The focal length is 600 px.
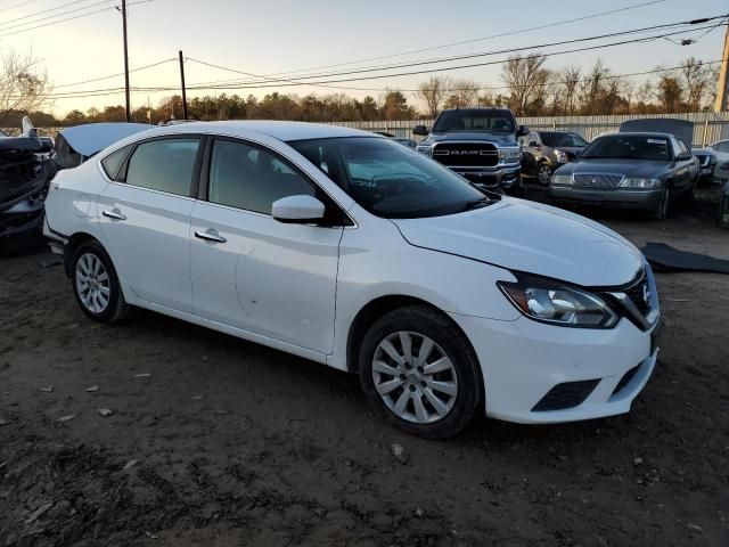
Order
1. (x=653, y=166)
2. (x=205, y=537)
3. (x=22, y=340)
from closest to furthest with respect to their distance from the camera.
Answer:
1. (x=205, y=537)
2. (x=22, y=340)
3. (x=653, y=166)

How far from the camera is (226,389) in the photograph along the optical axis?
3908 millimetres

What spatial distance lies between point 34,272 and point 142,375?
12.8ft

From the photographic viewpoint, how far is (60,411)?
362cm

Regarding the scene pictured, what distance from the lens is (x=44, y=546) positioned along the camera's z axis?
244cm

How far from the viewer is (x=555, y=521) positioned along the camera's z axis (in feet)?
8.57

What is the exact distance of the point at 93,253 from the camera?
15.8 feet

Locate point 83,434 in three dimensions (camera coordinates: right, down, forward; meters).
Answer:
(-1.57, 0.90, 3.34)

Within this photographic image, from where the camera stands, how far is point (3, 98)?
95.2 ft

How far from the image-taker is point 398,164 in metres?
4.14

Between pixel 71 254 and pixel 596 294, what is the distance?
416cm

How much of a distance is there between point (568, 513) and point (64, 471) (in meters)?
2.43

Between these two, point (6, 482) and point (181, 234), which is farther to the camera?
point (181, 234)

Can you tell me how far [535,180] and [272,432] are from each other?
14713 mm

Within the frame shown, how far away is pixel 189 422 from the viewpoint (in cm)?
348

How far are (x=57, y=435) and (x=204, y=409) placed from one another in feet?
2.63

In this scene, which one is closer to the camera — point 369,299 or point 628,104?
point 369,299

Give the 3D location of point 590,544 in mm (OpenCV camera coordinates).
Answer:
(933, 1116, 2471)

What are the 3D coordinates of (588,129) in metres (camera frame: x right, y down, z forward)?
(11.55, -7.44, 30.91)

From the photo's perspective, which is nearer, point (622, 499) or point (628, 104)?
point (622, 499)

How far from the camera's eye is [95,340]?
478cm

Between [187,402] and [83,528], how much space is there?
3.99ft

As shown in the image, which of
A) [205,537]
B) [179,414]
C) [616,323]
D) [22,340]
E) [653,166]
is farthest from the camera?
[653,166]
